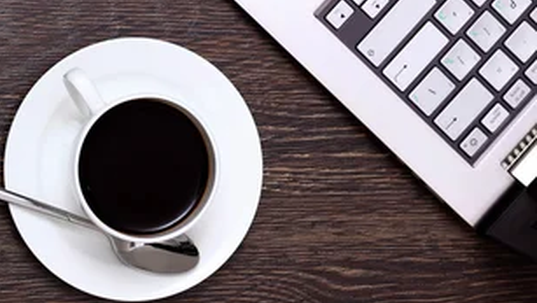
Input: Please work out how wide the white saucer near x=55, y=163 is.
Output: 12.7 centimetres
Input: Can you tell whether the white coffee cup near x=95, y=116 is broader than 10 centimetres? Yes or no?
Output: no
Input: Compute the norm of the vector from the white coffee cup near x=95, y=116 to the white saucer near x=55, y=163.
Output: 4.7 centimetres
